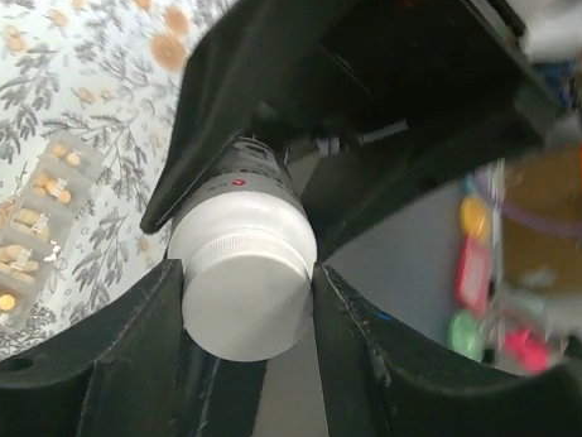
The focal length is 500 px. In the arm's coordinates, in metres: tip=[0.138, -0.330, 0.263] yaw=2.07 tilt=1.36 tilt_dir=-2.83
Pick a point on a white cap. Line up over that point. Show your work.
White cap: at (246, 303)
Going straight down, the gripper lands at: (248, 272)
Offset right in the image ≈ -0.004 m
Offset up in the image ≈ -0.011 m
Image right, in the arm's axes = (cos(yaw), sin(yaw)) = (cos(2.07), sin(2.07)) = (-0.479, 0.878)
Image up, in the arm's axes = (-sin(yaw), cos(yaw)) = (-0.878, -0.479)
Move = offset right · image right + offset up · image up = -0.004 · (-0.479, 0.878) + (-0.011) · (-0.878, -0.479) = (0.012, 0.002) m
Target = tip + move = (0.138, -0.330) + (0.012, 0.002) = (0.150, -0.328) m
Distance to move = √(0.012² + 0.002²) = 0.012 m
Already lined up (within 0.02 m)? 0.012 < 0.02, so yes
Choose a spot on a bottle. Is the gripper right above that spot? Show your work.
Bottle: at (244, 240)
Going straight down, the gripper lands at: (248, 272)
Offset right in the image ≈ -0.010 m
Offset up in the image ≈ 0.005 m
Image right, in the arm's axes = (cos(yaw), sin(yaw)) = (cos(2.07), sin(2.07)) = (-0.479, 0.878)
Image up, in the arm's axes = (-sin(yaw), cos(yaw)) = (-0.878, -0.479)
Move = offset right · image right + offset up · image up = -0.010 · (-0.479, 0.878) + 0.005 · (-0.878, -0.479) = (0.000, -0.011) m
Target = tip + move = (0.138, -0.330) + (0.000, -0.011) = (0.138, -0.341) m
Distance to move = √(0.000² + (-0.011)²) = 0.011 m
Lined up (within 0.02 m)? 0.011 < 0.02, so yes
